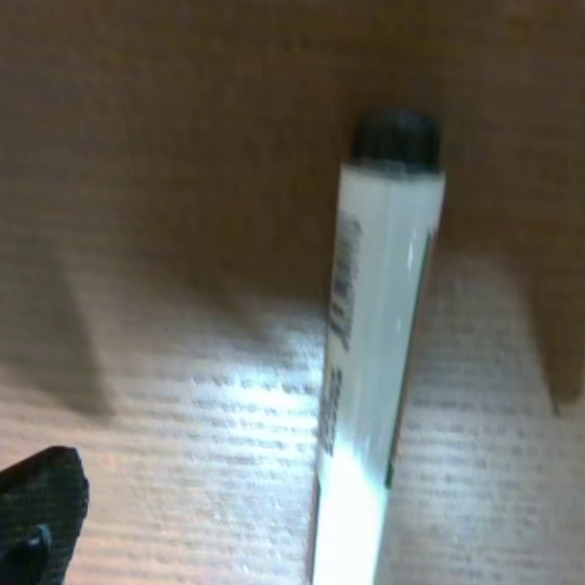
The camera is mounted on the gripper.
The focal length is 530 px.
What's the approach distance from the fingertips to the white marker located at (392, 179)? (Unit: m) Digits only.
0.007

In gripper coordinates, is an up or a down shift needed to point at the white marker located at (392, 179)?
up

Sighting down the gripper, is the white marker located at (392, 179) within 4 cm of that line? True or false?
false

